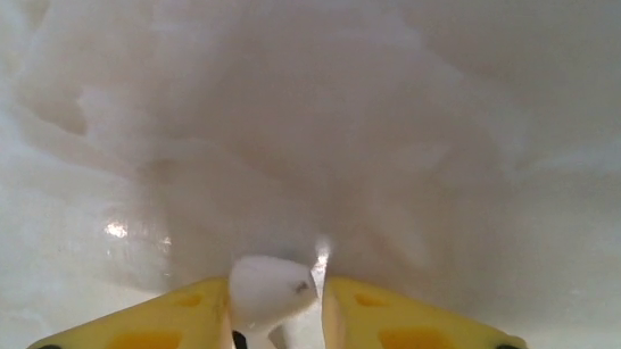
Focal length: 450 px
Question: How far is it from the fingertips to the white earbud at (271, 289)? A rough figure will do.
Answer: 1 cm

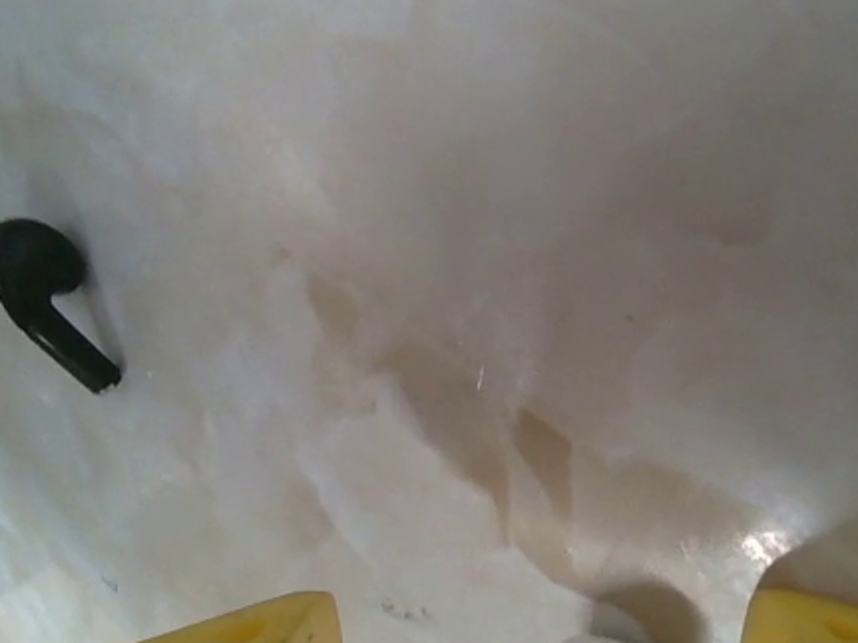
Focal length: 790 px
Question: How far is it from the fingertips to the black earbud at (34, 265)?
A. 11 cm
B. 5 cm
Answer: A

